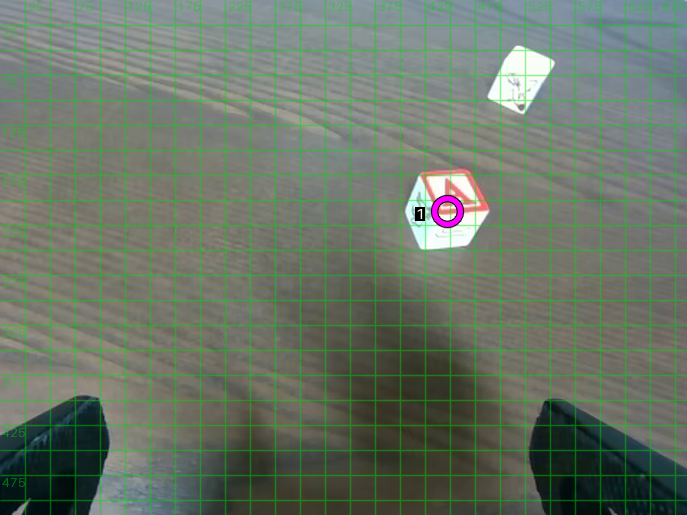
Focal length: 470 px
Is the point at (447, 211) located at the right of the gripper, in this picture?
yes
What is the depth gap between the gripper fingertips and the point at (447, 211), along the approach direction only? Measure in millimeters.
147 millimetres
